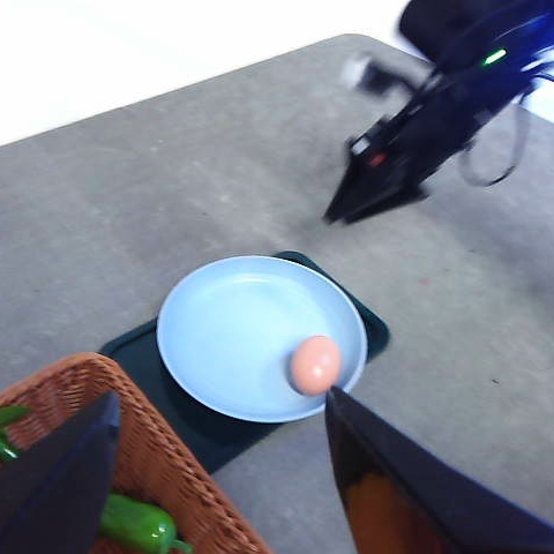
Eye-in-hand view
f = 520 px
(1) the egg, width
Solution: 4.5 cm
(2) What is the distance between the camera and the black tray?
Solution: 46.5 cm
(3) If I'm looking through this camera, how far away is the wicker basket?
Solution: 40.5 cm
